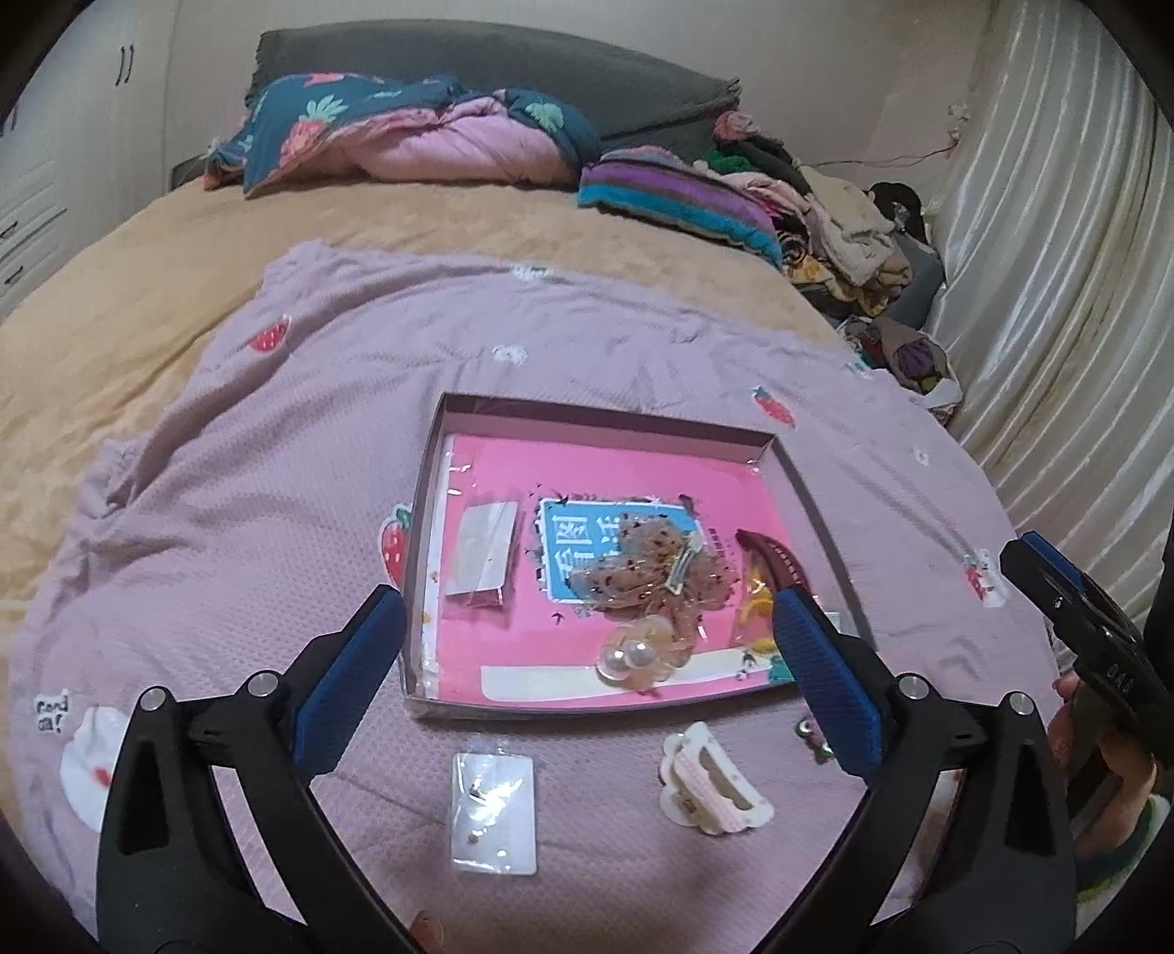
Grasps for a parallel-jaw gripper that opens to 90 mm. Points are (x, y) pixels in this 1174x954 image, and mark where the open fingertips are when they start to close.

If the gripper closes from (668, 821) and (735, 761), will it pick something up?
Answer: Yes

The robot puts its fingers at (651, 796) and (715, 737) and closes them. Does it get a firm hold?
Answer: Yes

